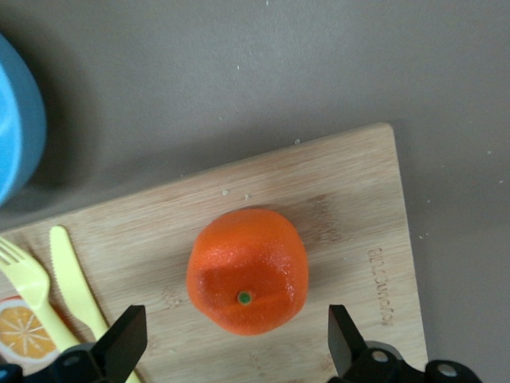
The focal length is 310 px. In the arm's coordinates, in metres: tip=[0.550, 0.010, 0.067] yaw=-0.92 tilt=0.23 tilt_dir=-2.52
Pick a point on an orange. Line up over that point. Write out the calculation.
Orange: pixel (247, 278)
Where the gripper would land: (238, 306)
Gap right in the picture ≈ 0.006 m
Gap up in the picture ≈ 0.016 m
Picture right, in the arm's axes = (cos(yaw), sin(yaw)) = (cos(-0.92), sin(-0.92)) = (0.606, -0.796)
Picture up, in the arm's axes = (-sin(yaw), cos(yaw)) = (0.796, 0.606)
Move = gap right × picture right + gap up × picture up = 0.006 × (0.606, -0.796) + 0.016 × (0.796, 0.606) = (0.016, 0.005) m
Target = tip + move = (0.550, 0.010) + (0.016, 0.005) = (0.566, 0.015) m
Distance to move = √(0.016² + 0.005²) = 0.017 m
Already lined up (within 0.02 m)? 0.017 < 0.02, so yes
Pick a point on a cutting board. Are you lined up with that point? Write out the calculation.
Cutting board: pixel (335, 185)
Where the gripper would land: (238, 306)
Gap right in the picture ≈ 0.064 m
Gap up in the picture ≈ 0.051 m
Picture right, in the arm's axes = (cos(yaw), sin(yaw)) = (cos(-0.92), sin(-0.92)) = (0.606, -0.796)
Picture up, in the arm's axes = (-sin(yaw), cos(yaw)) = (0.796, 0.606)
Move = gap right × picture right + gap up × picture up = 0.064 × (0.606, -0.796) + 0.051 × (0.796, 0.606) = (0.079, -0.020) m
Target = tip + move = (0.550, 0.010) + (0.079, -0.020) = (0.629, -0.010) m
Distance to move = √(0.079² + (-0.020)²) = 0.081 m
Lined up (within 0.02 m)? 0.081 ≥ 0.02, so no
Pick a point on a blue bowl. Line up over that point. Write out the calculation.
Blue bowl: pixel (21, 107)
Where the gripper would land: (238, 306)
Gap right in the picture ≈ -0.106 m
Gap up in the picture ≈ 0.107 m
Picture right, in the arm's axes = (cos(yaw), sin(yaw)) = (cos(-0.92), sin(-0.92)) = (0.606, -0.796)
Picture up, in the arm's axes = (-sin(yaw), cos(yaw)) = (0.796, 0.606)
Move = gap right × picture right + gap up × picture up = -0.106 × (0.606, -0.796) + 0.107 × (0.796, 0.606) = (0.021, 0.149) m
Target = tip + move = (0.550, 0.010) + (0.021, 0.149) = (0.571, 0.159) m
Distance to move = √(0.021² + 0.149²) = 0.150 m
Already lined up (within 0.02 m)? 0.150 ≥ 0.02, so no
